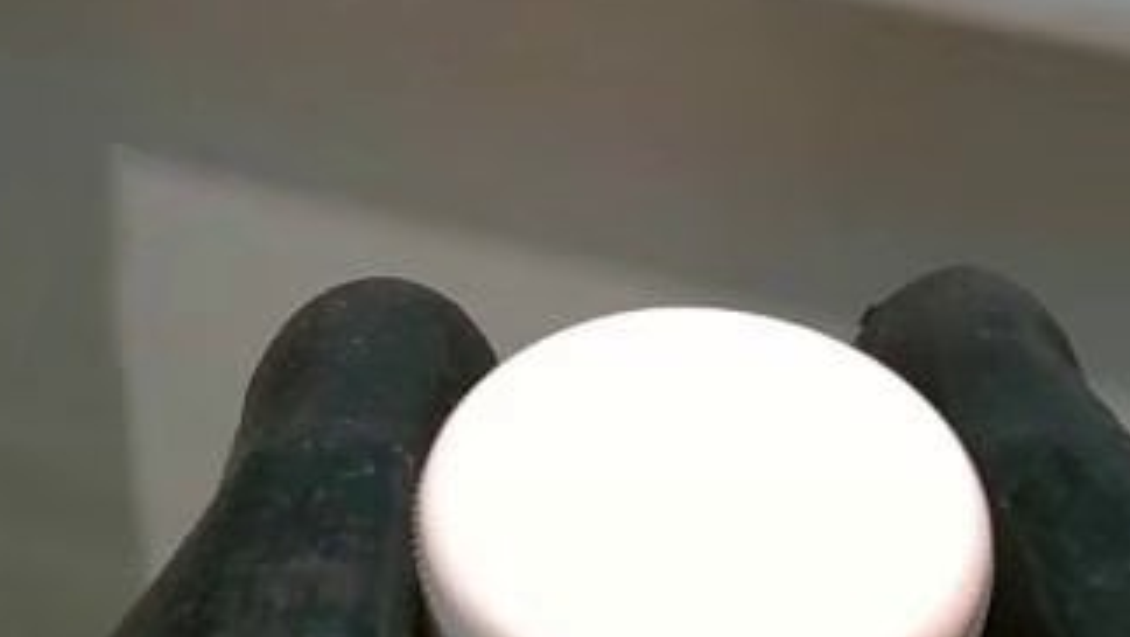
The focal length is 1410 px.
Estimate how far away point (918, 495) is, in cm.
6.8
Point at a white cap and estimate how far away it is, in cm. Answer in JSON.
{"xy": [704, 537], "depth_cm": 6.7}
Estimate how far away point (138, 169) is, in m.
0.284
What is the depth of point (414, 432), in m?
0.075
